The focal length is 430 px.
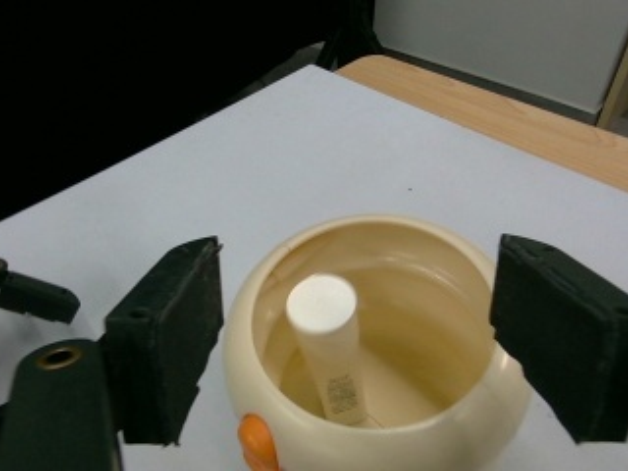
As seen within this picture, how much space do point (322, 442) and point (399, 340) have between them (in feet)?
0.328

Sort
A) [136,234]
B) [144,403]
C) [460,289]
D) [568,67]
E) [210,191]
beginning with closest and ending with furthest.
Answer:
[144,403] < [460,289] < [136,234] < [210,191] < [568,67]

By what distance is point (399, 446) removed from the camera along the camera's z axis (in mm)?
109

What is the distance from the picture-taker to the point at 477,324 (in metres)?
0.152

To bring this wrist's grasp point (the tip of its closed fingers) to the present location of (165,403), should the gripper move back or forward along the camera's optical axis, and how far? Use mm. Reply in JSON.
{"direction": "back", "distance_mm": 42}

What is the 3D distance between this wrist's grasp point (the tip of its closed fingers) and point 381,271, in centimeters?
6.7

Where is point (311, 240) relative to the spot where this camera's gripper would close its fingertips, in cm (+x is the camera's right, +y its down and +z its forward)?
(-1.2, -0.5, 5.2)

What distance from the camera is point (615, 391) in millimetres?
65

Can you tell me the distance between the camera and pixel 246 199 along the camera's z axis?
1.103 ft

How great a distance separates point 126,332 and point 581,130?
0.424m

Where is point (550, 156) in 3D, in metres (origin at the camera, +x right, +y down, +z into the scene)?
(0.201, -0.068, 0.358)

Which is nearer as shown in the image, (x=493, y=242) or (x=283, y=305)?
(x=283, y=305)

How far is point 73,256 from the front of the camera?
317mm

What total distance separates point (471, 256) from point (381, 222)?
3.6cm

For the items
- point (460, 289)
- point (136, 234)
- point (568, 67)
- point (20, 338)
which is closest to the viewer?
point (460, 289)

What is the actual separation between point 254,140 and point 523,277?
337 millimetres

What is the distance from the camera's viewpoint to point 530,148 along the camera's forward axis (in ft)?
1.206

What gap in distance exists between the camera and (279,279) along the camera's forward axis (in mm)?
162

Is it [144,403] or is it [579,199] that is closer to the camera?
[144,403]

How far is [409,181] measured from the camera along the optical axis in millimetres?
326

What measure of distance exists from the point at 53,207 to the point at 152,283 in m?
0.341

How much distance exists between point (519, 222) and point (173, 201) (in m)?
0.259

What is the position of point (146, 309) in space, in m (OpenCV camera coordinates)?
(-0.027, 0.012, 0.069)

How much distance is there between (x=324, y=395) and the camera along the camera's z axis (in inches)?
6.58

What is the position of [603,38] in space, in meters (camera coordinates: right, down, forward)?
(0.785, -0.535, 1.133)

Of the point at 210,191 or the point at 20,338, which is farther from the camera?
the point at 210,191

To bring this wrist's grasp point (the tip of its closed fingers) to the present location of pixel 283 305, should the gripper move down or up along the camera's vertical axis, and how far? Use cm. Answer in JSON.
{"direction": "down", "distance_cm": 2.1}
